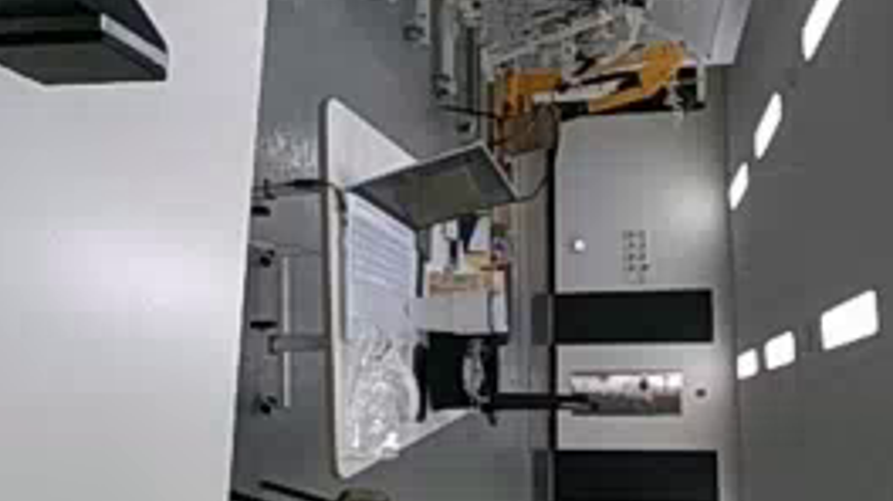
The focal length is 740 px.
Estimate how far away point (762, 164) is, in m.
7.856
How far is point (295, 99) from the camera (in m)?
2.689
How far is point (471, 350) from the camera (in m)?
1.592
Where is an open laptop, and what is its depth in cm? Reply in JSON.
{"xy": [465, 187], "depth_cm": 127.9}
